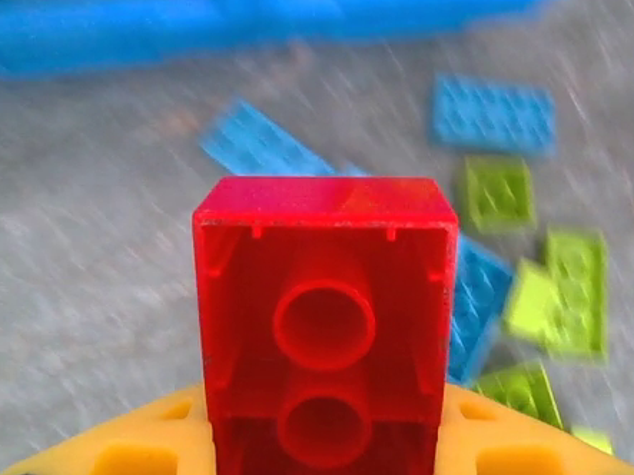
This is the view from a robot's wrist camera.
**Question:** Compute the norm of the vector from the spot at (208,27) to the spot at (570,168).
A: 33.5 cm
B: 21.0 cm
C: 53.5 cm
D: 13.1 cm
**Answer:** B

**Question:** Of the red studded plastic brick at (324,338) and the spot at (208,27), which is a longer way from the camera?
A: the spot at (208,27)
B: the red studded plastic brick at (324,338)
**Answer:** A

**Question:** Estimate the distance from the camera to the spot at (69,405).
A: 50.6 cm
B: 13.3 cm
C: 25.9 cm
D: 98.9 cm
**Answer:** C

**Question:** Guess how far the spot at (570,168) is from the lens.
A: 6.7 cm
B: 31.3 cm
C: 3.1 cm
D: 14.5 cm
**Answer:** B

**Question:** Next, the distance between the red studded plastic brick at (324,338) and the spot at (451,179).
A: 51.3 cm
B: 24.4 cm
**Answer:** B

